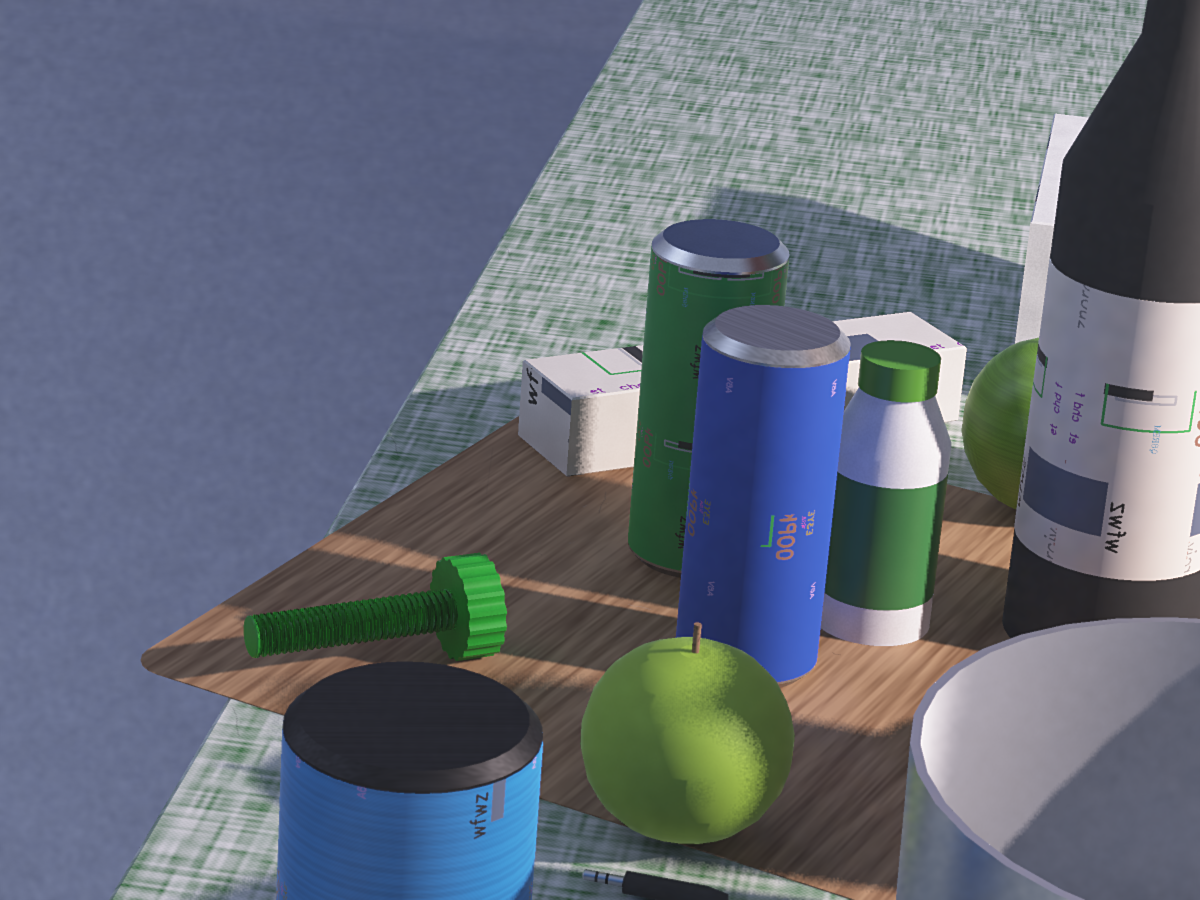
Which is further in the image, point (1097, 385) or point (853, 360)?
point (853, 360)

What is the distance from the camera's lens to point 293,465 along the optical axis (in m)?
2.984

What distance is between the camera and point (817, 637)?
1.195 metres

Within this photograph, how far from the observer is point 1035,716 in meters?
0.994

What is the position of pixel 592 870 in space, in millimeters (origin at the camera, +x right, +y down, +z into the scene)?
(-2, 136, 1052)

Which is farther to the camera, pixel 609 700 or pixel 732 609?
pixel 732 609

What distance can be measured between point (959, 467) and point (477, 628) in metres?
0.304

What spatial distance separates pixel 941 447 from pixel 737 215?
497mm

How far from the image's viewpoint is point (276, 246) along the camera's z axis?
3.527 m

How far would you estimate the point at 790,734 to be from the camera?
1070 mm

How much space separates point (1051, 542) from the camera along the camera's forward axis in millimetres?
1213

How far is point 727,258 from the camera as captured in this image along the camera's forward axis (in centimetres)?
122.1

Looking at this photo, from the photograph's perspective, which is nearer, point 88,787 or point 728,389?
point 728,389

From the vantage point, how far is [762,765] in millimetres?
1055

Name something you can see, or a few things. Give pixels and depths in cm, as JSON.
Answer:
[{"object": "plug", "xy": [656, 886], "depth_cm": 104.4}, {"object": "can", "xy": [764, 484], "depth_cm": 115.2}]

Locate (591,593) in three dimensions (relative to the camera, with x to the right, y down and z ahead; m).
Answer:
(-0.003, 0.056, 1.255)

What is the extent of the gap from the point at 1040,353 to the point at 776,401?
12.3cm

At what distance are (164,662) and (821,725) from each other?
239 millimetres
